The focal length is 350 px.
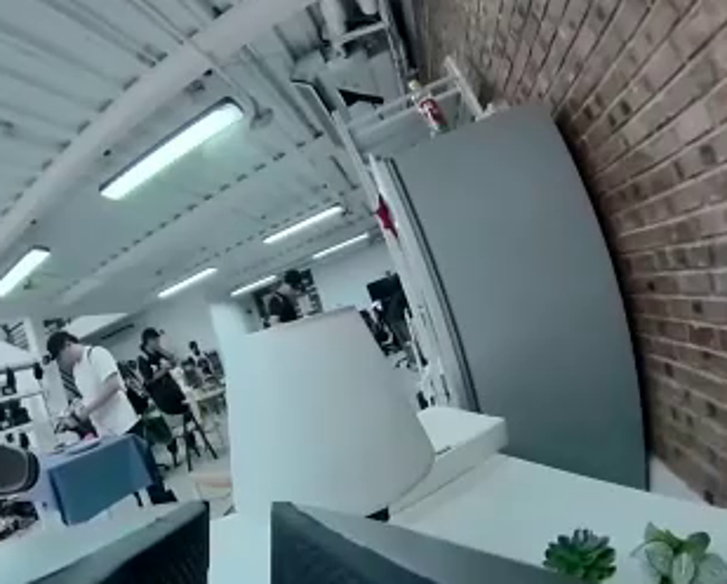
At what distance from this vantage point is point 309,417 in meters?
0.287

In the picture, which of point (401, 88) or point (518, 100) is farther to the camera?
point (401, 88)

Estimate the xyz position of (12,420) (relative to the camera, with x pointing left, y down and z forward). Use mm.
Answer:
(4582, 1717, 3048)

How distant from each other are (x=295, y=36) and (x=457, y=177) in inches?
76.63

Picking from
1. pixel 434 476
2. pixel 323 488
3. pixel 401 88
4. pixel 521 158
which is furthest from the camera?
pixel 401 88

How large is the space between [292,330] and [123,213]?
4.030 metres

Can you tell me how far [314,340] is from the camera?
0.309 m

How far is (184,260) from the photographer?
14.148ft

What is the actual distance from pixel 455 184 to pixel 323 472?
990mm

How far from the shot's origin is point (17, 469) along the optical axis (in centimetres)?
10.4

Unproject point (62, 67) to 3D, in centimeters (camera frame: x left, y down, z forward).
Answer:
(161.1, -141.6, 142.7)

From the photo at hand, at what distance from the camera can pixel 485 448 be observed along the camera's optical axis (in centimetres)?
71.1

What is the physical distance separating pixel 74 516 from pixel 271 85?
330.5 centimetres

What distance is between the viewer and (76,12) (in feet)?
3.947

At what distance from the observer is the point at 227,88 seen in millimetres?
2407

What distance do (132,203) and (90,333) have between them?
2304mm

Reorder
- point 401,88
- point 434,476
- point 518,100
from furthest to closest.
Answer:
point 401,88
point 518,100
point 434,476

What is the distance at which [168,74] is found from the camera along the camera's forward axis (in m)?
1.842

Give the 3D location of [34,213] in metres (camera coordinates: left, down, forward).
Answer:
(2.748, -0.792, 2.198)

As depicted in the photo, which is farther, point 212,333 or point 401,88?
point 212,333

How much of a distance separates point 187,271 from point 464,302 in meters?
4.183

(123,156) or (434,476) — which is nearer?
(434,476)

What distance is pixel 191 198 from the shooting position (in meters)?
3.820
